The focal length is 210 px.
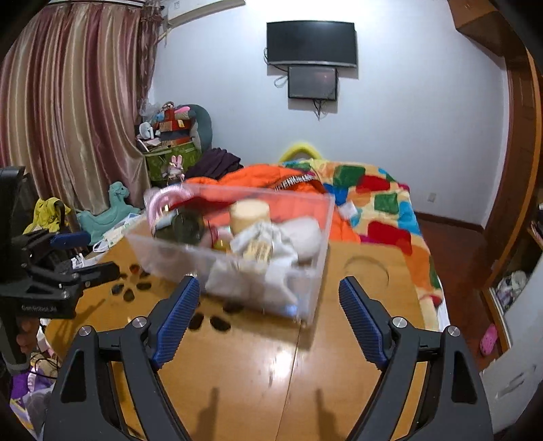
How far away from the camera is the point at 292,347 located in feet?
0.61

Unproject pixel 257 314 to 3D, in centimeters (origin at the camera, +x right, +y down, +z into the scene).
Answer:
(-1.2, 10.0, 22.1)

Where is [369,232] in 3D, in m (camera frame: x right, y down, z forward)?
(0.315, 0.023, 0.592)

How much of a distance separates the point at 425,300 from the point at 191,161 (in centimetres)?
190.4

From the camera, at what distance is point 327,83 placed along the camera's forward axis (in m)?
1.32

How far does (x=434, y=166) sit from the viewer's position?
4.594 ft

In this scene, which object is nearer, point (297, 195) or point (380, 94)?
point (297, 195)

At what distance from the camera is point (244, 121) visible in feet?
5.71

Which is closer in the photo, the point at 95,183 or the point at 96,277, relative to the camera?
the point at 96,277

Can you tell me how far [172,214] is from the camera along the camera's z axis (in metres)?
0.20

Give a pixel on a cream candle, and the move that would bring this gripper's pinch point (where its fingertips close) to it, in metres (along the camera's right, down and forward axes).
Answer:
(249,215), offset (-0.023, -0.049, 0.127)

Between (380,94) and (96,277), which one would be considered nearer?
(96,277)

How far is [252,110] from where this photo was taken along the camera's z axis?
166.9 centimetres

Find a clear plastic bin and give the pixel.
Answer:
(305, 271)

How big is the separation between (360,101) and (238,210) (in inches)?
66.09

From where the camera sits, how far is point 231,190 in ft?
1.07

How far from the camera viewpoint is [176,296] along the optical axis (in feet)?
0.29

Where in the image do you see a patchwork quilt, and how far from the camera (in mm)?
(377,203), 695 mm

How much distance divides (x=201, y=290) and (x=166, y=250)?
66 millimetres

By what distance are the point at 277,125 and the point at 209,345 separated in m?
1.81
